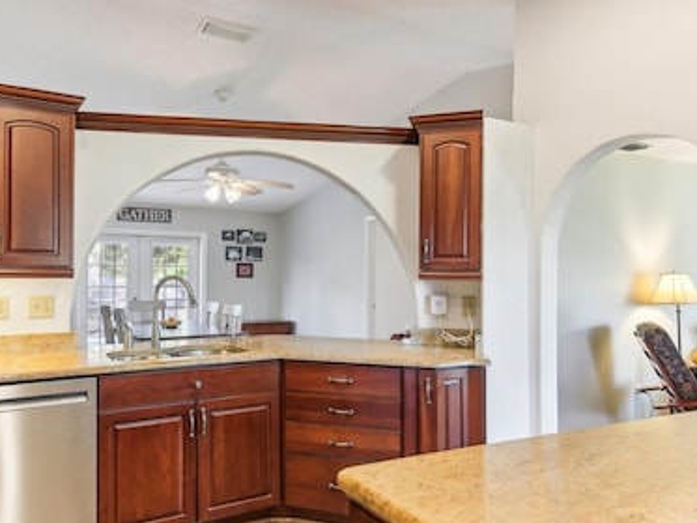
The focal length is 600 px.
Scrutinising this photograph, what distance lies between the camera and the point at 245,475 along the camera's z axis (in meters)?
2.99

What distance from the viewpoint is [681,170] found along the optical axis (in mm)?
6207

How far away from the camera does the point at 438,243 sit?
3.37 meters

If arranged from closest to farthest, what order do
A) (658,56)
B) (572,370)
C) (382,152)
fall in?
(658,56)
(382,152)
(572,370)

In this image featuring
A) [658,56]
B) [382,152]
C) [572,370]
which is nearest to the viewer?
[658,56]

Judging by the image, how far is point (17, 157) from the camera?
2.66m

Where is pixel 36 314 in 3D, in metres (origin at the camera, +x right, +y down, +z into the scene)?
(-1.60, 0.27, 2.92)

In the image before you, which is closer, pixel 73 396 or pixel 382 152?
pixel 73 396

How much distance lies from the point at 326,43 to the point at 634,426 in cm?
349

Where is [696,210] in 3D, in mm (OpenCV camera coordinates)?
(3484, -509, 6348)

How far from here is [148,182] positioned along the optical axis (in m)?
3.27

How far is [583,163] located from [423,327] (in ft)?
4.14

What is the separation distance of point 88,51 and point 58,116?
165cm

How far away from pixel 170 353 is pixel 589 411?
384cm

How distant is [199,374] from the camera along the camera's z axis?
2.84 metres

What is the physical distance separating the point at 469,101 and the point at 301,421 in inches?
124

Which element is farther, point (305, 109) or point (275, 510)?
point (305, 109)

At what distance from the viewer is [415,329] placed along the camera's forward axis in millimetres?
3655

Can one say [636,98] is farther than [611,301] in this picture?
No

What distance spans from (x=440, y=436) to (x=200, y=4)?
9.16 feet

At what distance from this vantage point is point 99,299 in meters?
7.92

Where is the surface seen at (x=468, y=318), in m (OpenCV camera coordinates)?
(0.71, 0.35, 3.65)

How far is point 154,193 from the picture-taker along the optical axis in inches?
309
